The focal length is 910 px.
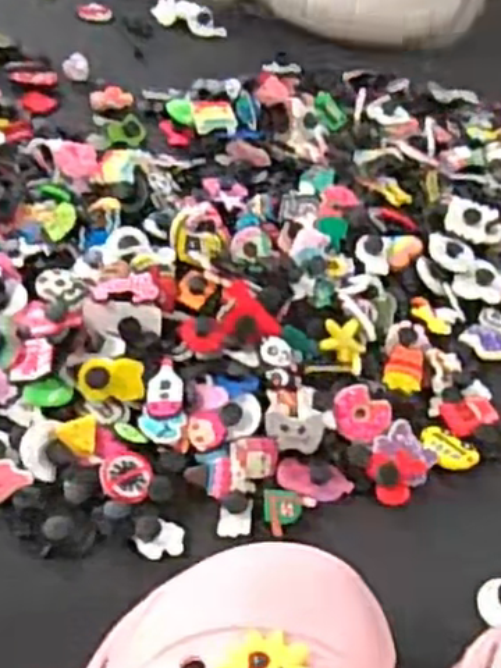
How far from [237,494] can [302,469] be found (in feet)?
0.121

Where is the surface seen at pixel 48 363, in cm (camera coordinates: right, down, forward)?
(-9.9, 1.5, 44.1)

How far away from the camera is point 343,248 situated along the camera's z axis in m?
0.548

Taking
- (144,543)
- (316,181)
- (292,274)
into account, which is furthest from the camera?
(316,181)

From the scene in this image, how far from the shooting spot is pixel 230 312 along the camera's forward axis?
18.32 inches

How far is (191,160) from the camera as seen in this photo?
0.600 meters

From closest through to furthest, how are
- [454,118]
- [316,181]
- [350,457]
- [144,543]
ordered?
1. [144,543]
2. [350,457]
3. [316,181]
4. [454,118]

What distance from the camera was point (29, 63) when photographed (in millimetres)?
652

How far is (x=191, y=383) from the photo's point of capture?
0.444m

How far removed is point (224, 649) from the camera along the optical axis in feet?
0.951

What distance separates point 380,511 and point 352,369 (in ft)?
0.257

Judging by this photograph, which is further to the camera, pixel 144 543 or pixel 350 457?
pixel 350 457

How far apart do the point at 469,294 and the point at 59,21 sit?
40.4cm

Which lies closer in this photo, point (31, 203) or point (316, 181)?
point (31, 203)

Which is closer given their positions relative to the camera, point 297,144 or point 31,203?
point 31,203

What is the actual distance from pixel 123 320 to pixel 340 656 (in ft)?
0.714

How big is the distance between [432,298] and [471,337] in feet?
0.106

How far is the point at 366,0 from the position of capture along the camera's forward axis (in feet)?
2.308

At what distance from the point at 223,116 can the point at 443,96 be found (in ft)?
0.585

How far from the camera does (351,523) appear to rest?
0.419 meters

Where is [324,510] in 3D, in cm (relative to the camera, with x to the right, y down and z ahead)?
(3.5, 8.2, 42.1)

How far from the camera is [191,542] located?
0.404m

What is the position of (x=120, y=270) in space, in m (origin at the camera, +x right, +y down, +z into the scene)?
(-0.068, -0.033, 0.477)
